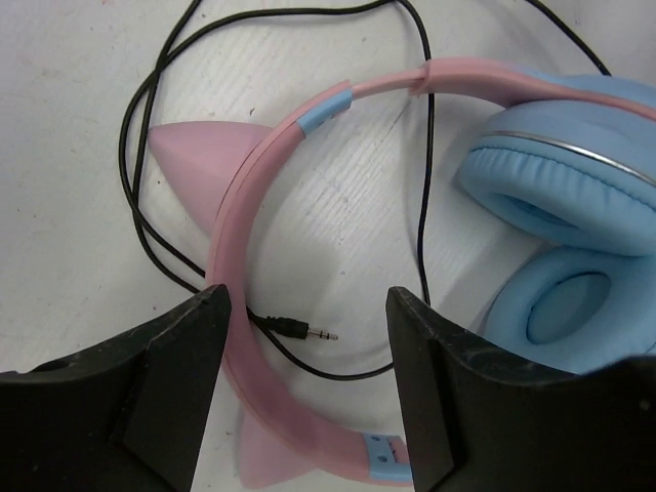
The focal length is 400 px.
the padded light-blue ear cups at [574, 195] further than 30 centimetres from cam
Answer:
No.
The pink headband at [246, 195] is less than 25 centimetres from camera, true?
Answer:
Yes.
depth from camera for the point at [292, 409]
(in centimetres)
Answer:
The depth is 18.3 centimetres.
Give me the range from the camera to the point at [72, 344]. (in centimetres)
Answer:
About 16.9 centimetres.
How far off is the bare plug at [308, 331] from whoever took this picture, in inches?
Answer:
7.5 inches.
